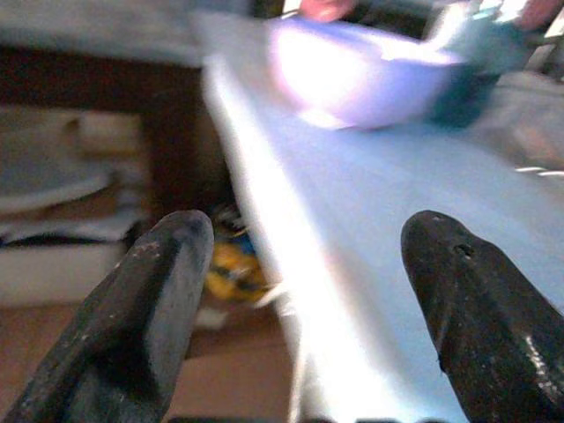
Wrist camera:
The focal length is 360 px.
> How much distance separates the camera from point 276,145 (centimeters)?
approximately 25.1 cm
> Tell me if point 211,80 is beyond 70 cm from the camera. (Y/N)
N
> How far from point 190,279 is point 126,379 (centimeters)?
approximately 2.6 cm
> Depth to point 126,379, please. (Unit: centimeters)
approximately 6.0 cm
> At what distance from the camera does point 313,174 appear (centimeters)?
approximately 22.6 cm
